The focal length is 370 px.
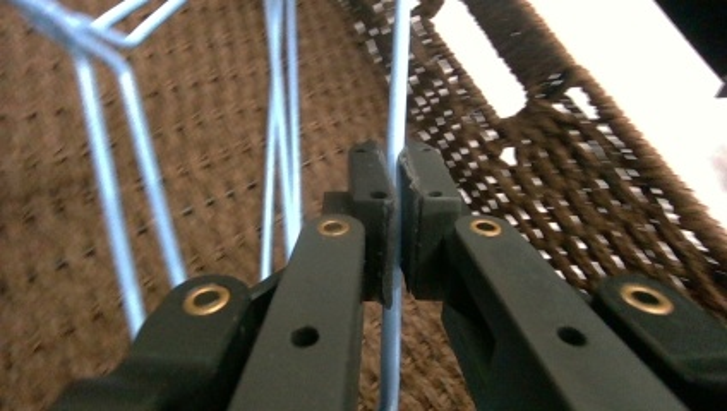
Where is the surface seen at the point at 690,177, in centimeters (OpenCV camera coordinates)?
(35.2, -3.1, 39.8)

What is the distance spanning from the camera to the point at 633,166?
17.0 cm

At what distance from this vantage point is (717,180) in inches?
16.36

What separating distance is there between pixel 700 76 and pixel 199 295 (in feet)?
2.270

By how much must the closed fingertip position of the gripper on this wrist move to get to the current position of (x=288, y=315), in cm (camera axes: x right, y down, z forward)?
(-1.6, 2.2, -5.0)

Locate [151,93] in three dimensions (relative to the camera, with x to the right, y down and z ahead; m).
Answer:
(-0.117, -0.062, 0.204)

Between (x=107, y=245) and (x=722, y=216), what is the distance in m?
0.543

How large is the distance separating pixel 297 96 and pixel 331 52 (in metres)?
0.052

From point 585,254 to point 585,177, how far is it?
0.138 feet

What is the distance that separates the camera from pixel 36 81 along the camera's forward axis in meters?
0.185

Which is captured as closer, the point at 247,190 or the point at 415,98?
the point at 247,190

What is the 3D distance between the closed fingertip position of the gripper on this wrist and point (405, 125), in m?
0.168

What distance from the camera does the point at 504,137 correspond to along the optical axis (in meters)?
0.212

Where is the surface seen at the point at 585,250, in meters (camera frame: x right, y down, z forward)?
(0.118, 0.024, 0.197)

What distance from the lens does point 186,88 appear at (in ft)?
0.702

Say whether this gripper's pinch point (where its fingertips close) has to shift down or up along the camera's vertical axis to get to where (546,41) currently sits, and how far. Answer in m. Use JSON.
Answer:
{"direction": "up", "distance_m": 0.075}

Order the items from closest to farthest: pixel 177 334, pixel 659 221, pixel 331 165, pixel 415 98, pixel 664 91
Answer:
pixel 177 334
pixel 659 221
pixel 331 165
pixel 415 98
pixel 664 91

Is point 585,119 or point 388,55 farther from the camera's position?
point 388,55

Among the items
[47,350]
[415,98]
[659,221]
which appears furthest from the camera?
[415,98]

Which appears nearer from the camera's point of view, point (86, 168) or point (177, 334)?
point (177, 334)

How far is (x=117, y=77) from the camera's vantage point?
201mm

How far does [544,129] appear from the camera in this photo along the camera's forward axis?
195mm

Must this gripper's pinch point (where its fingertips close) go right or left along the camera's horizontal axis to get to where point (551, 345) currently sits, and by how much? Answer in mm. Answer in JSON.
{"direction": "right", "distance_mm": 22}

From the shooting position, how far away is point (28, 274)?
0.508 ft

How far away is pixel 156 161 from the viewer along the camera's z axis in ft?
0.630

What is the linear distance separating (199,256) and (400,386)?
12.3 centimetres

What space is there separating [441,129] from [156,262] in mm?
181
